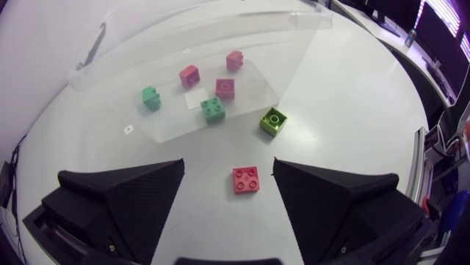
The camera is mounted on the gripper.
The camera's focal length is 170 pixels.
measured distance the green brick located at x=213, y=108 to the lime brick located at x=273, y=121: 97 mm
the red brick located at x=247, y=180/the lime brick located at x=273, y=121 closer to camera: the red brick
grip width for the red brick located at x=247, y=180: 32 mm
